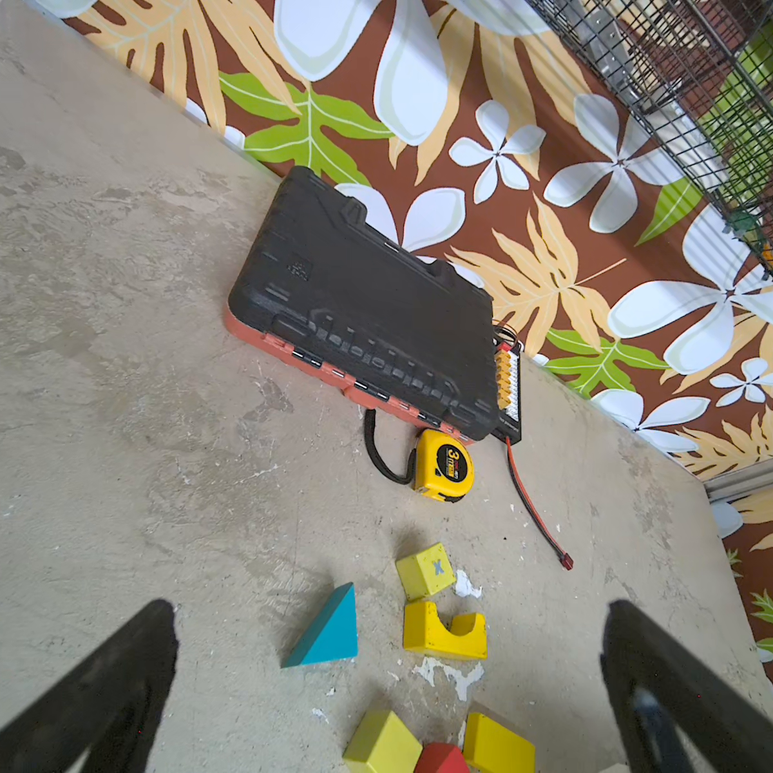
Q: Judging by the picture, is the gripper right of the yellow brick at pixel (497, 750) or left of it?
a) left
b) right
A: a)
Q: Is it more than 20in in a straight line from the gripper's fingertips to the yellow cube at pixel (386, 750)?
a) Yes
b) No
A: b)
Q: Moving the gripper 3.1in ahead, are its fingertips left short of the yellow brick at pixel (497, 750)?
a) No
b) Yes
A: b)
